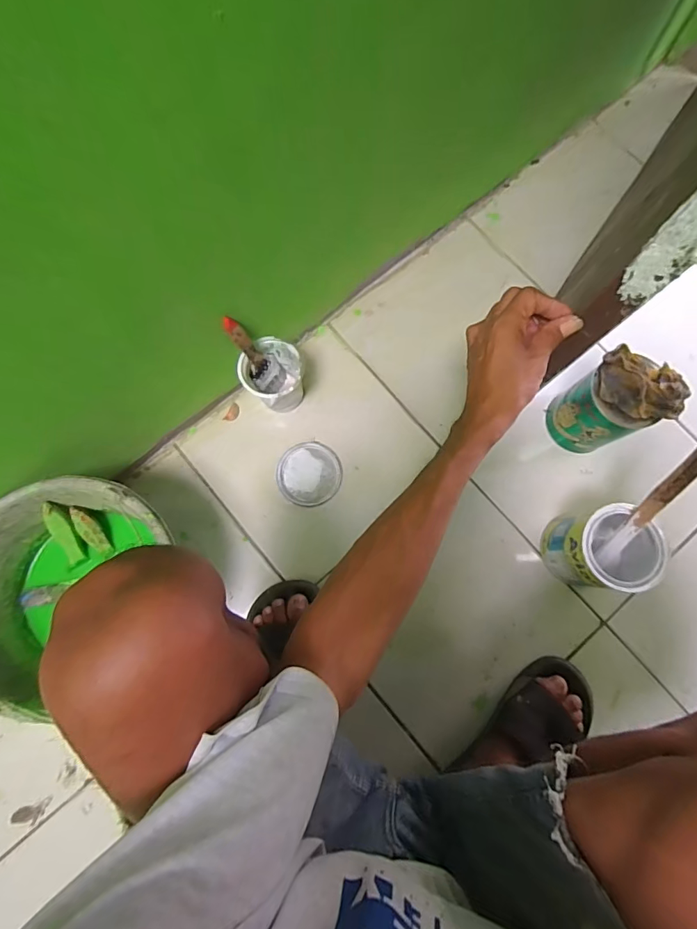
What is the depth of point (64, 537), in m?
0.545
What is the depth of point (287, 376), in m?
0.611
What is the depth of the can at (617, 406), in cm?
62.3
